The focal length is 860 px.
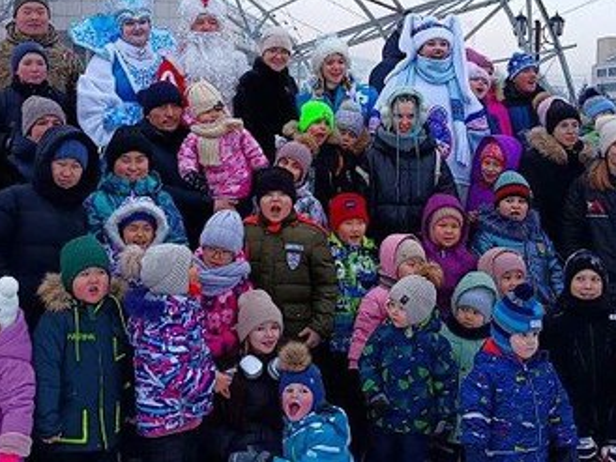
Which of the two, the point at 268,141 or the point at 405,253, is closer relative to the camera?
the point at 405,253

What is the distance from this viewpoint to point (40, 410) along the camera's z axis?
11.3ft

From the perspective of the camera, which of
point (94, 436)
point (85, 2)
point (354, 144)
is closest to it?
point (94, 436)

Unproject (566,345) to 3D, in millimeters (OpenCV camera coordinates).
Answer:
(1284, 568, 4261)

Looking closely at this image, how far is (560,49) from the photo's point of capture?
401 inches

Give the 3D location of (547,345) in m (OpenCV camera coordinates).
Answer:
(1.20, 0.57, 4.30)

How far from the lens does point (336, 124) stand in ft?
16.4

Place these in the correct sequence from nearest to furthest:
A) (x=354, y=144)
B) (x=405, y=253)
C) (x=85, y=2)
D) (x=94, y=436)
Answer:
(x=94, y=436)
(x=405, y=253)
(x=354, y=144)
(x=85, y=2)

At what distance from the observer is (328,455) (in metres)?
3.57

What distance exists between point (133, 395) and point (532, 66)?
3735 mm

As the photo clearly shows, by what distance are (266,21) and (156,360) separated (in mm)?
12531

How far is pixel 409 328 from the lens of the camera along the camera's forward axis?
3.97 meters

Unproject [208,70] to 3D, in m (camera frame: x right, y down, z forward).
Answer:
(-0.66, -1.08, 5.80)

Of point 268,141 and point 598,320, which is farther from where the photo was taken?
point 268,141

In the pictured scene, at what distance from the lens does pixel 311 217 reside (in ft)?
14.9

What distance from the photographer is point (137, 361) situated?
12.0 ft

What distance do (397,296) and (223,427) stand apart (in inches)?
39.5

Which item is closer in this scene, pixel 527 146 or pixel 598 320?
pixel 598 320

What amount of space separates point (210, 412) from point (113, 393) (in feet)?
1.65

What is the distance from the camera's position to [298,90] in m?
5.92

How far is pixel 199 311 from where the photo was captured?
377 centimetres

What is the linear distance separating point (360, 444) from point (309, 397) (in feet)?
3.01

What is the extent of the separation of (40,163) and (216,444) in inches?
58.6
